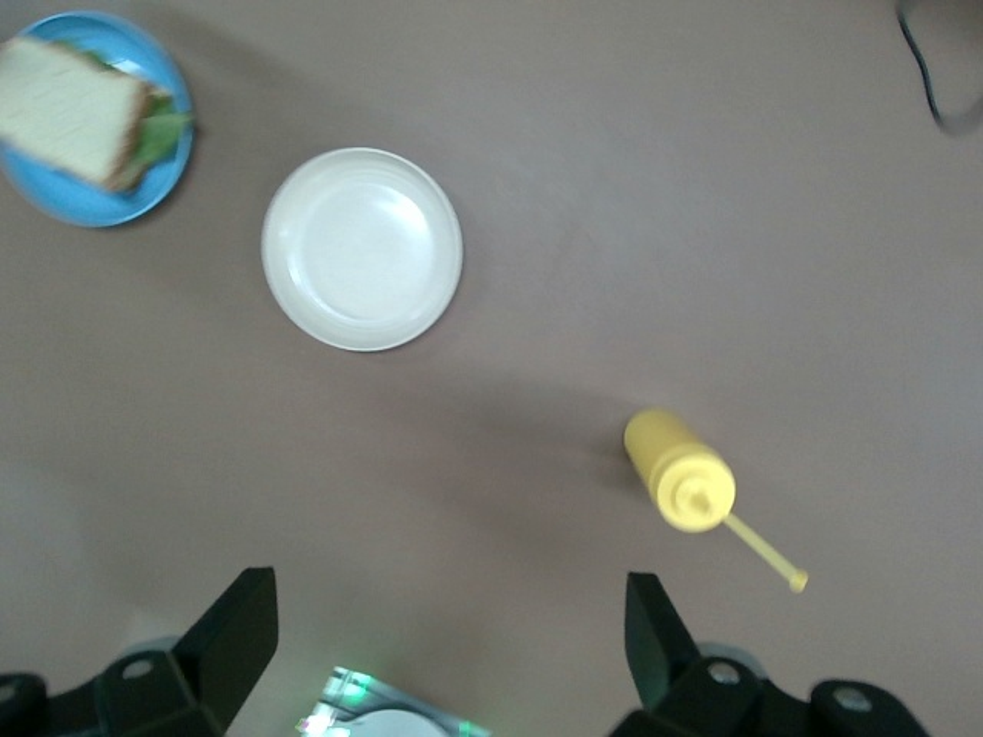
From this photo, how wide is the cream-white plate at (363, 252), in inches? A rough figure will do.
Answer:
8
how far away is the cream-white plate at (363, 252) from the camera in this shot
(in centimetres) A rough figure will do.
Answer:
61
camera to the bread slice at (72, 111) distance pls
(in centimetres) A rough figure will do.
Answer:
56
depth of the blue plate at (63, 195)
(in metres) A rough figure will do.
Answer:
0.61
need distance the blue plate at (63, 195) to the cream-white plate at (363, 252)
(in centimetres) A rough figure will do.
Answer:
32
